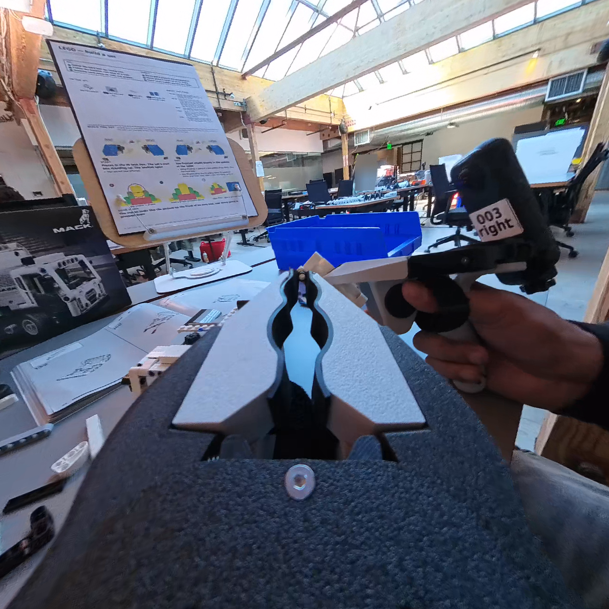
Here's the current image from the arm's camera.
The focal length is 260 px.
The z-distance from the camera to pixel (x=485, y=154) is 196 millimetres.
Measured in 3D, the distance from pixel (x=114, y=273) to pixel (x=485, y=154) is 583 millimetres.
The Euclidean distance from pixel (x=533, y=179) to pixel (x=512, y=442) measures 4141 millimetres.
The camera is separated from pixel (x=154, y=599) by 37 millimetres.
The picture puts pixel (x=512, y=442) at a depth of 178 millimetres.
Seen from the camera, pixel (x=599, y=58) lies at a depth of 4095 millimetres.
distance from pixel (x=599, y=58) to pixel (x=606, y=90) is roughly 1813 millimetres
